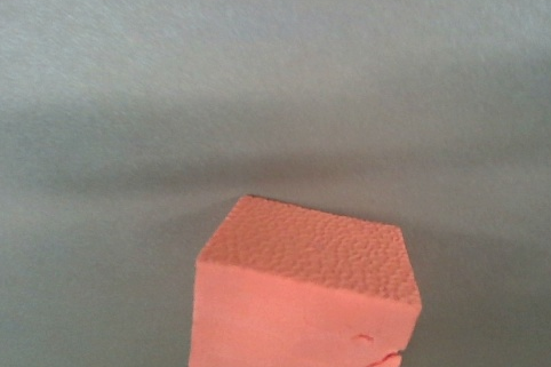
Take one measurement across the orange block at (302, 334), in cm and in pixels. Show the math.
Actual size ≈ 5.6 cm
Edges: (193, 313), (398, 354)
Apparent size = √((398 − 193)² + (354 − 313)²) = 209 px
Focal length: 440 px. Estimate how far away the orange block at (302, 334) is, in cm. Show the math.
Depth = focal length × actual size / apparent size = 440 × 5.6 / 209 = 11.8 cm
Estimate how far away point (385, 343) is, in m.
0.116
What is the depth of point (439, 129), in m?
0.147
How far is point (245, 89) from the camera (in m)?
0.148
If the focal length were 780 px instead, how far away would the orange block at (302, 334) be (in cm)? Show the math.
Depth = focal length × actual size / apparent size = 780 × 5.6 / 209 = 20.9 cm
